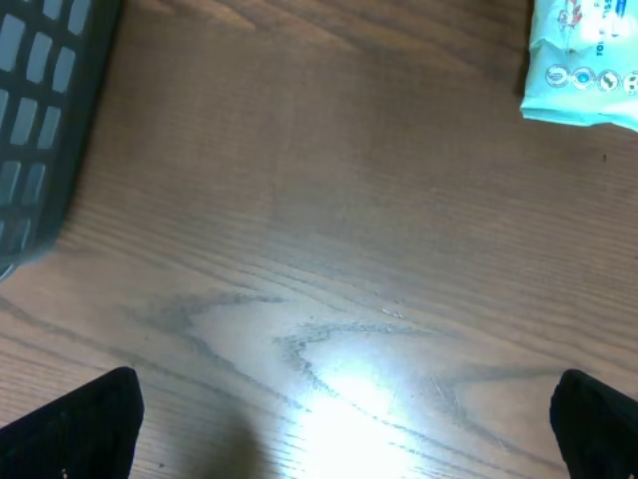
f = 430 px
(1) What's the distance to pixel (106, 115) from the camera position in meters?
Solution: 0.317
(2) Could you tell me how far apart pixel (213, 350) and pixel (274, 204) really are in meters?
Solution: 0.116
(3) Tell me the distance between the camera and pixel (489, 244). Answer in meters.
Solution: 0.297
(4) How distant is pixel (106, 115) from pixel (489, 244) in meters?
Solution: 0.288
(5) Estimate how far from the lens pixel (512, 20) is. Answer in meters.
Solution: 0.289
(6) Estimate, in the real 3D scene, the distance from pixel (177, 415) to pixel (511, 213). Answer in meters.
Solution: 0.283
